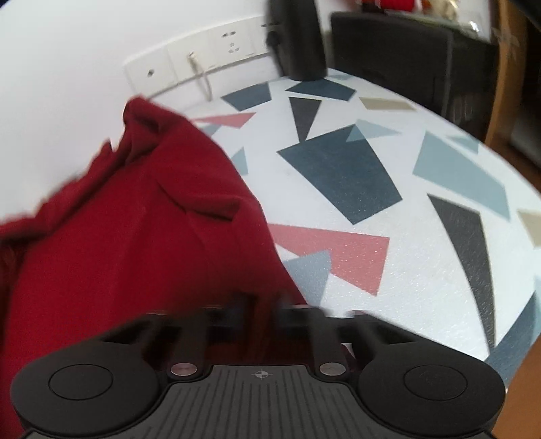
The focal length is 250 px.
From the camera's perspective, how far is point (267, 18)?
15.33 inches

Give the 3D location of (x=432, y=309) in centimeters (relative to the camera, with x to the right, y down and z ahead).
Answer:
(12.5, 5.5, 14.3)

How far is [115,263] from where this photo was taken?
0.20 metres

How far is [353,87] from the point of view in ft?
1.28

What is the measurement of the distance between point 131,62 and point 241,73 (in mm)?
231

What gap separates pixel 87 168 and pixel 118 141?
9.5cm

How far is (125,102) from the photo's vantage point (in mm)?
411

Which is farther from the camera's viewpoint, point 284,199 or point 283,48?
point 283,48

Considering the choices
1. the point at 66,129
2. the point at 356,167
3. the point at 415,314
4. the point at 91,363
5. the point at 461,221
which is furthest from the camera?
the point at 66,129

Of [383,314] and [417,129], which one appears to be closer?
[383,314]

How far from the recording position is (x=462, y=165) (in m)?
0.22

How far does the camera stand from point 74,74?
1.057 ft

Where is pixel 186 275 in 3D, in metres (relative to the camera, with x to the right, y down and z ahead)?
(-0.049, 0.031, 0.172)

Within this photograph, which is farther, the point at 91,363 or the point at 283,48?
the point at 283,48

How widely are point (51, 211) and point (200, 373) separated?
1.336 feet

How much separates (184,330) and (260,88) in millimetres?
499

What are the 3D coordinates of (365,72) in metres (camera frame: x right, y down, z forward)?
(0.221, -0.325, 0.408)

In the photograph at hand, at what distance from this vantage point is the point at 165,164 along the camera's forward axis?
245 millimetres

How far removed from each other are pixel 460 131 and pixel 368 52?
24.7cm

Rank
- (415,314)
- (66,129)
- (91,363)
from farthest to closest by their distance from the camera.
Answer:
(66,129), (415,314), (91,363)

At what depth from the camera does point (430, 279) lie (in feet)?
0.52

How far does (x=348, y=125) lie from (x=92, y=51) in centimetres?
47.7

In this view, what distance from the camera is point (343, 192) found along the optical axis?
0.23 m
